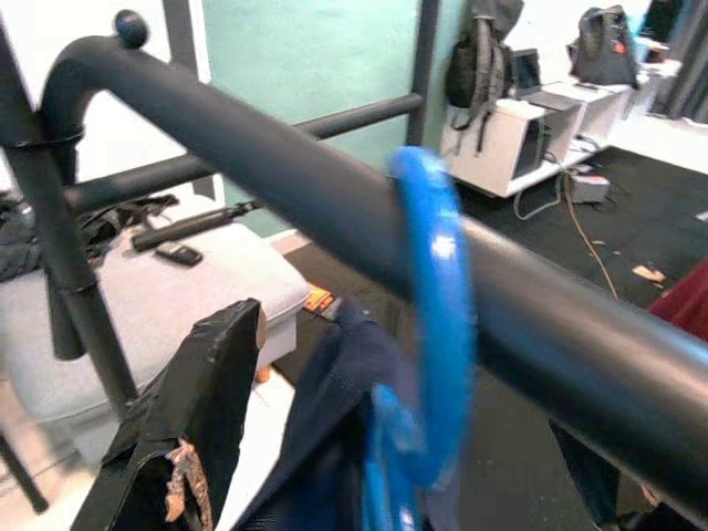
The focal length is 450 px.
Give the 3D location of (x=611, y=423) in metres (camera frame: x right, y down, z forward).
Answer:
(0.044, 0.028, 0.076)

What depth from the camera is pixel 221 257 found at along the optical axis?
0.97 m

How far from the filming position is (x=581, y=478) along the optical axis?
0.288ft

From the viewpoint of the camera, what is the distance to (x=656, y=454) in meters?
0.07

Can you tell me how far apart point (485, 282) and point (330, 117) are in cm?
26.7

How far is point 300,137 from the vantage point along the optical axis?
114 mm

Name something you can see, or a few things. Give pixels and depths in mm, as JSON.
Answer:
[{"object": "black rail", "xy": [552, 320], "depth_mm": 78}]

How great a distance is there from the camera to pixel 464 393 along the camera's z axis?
2.98 inches

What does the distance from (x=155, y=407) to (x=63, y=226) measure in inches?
7.07

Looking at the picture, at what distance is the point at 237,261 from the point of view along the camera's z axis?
3.159 ft

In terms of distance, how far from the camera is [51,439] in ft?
3.22

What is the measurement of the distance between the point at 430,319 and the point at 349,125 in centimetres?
28.4

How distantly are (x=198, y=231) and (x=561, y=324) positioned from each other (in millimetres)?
1030

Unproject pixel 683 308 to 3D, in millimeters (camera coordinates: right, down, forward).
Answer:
(757, 112, 1026)

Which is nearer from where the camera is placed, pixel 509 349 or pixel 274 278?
pixel 509 349

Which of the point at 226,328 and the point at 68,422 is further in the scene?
the point at 68,422

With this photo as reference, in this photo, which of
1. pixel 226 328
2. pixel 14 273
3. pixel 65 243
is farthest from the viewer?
pixel 14 273

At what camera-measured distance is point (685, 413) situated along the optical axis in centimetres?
7.1
